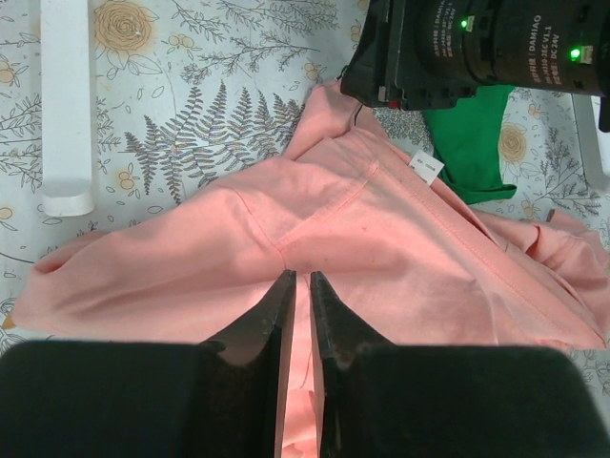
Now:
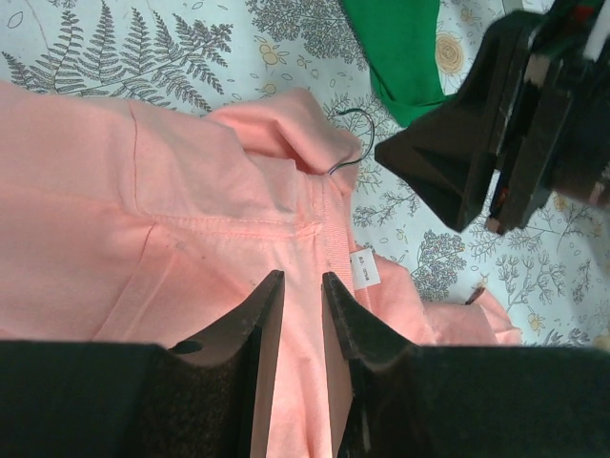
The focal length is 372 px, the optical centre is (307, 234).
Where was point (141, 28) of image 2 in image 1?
[247, 102]
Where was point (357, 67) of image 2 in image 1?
[423, 148]
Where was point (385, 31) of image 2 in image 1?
[452, 120]
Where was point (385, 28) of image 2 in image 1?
[452, 118]
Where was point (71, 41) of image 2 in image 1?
[193, 109]
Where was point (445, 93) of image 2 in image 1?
[503, 179]
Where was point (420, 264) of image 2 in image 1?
hidden
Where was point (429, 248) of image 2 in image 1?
hidden
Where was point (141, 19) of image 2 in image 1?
[248, 96]
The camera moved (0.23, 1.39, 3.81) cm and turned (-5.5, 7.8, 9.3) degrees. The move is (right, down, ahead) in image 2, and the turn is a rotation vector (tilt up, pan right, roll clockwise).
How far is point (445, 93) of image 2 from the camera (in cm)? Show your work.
Same point in image 1: (503, 179)
Lens distortion: small
Without the rotation = (503, 179) rotated by (5.5, -7.8, -9.3) degrees = (432, 120)
Disparity in y = 120 − 93 = 27 px
Pixels from centre = 120 − 234 = -114 px
Depth = (focal length × move down − pixels from centre × move ahead) / disparity = (372 × 1.39 − (-114) × 3.81) / 27 = (517.08 − (-434.34)) / 27 = 951.42 / 27 = 35.2 cm
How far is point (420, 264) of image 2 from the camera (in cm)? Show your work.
Same point in image 1: hidden, so can't triangulate
Estimated depth ≈ 31.3 cm
